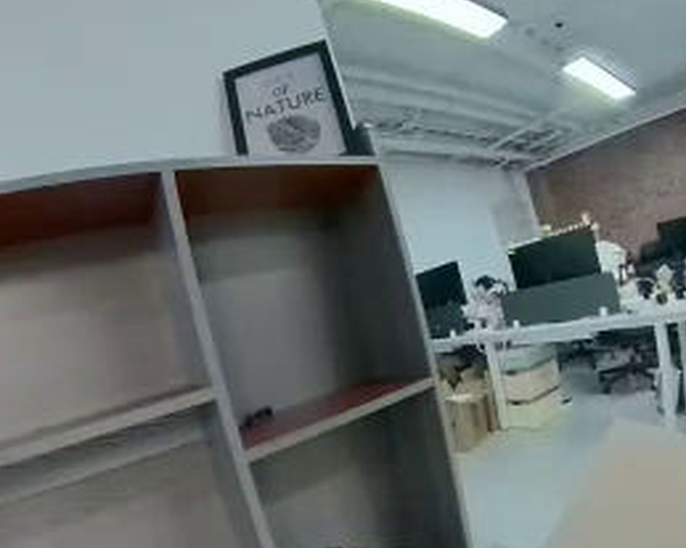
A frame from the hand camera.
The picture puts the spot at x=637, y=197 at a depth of 14.3 feet.
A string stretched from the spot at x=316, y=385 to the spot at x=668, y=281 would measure 8.5 feet.
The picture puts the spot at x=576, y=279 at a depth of 7.5 feet.
